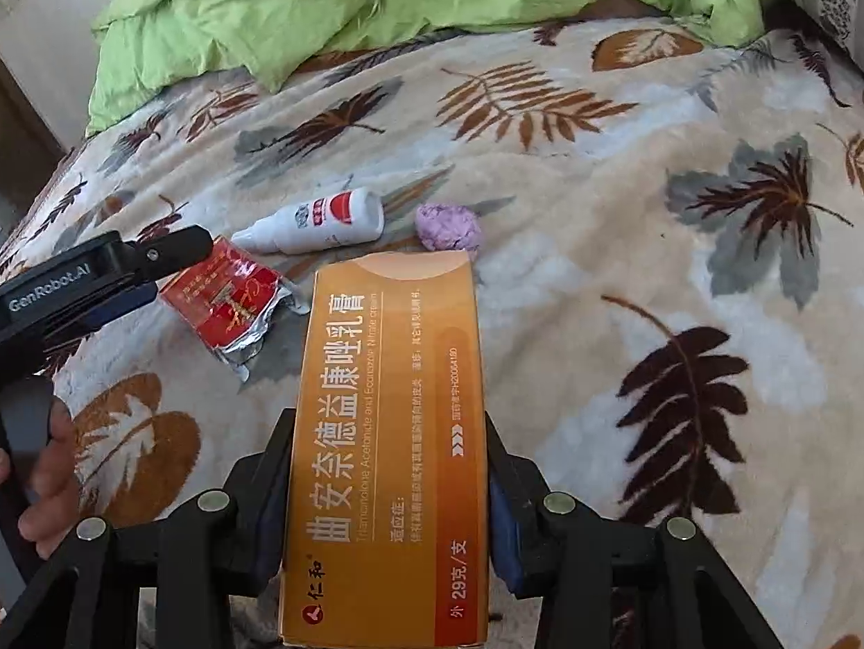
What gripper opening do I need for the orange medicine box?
about 1.7 in
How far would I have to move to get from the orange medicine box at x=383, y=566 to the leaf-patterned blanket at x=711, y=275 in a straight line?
about 7.5 in
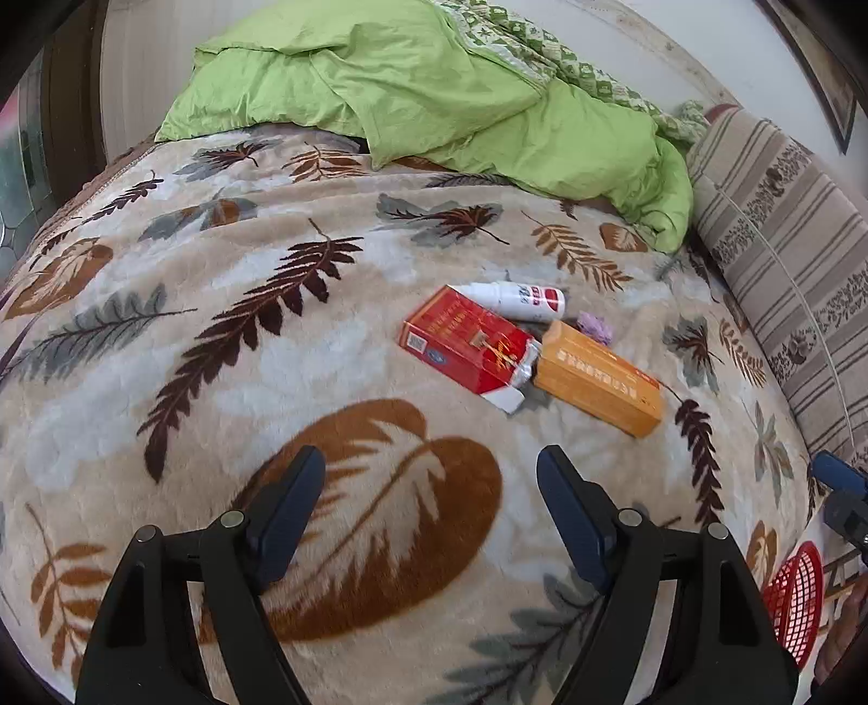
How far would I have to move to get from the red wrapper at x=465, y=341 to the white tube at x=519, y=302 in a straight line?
about 2.6 in
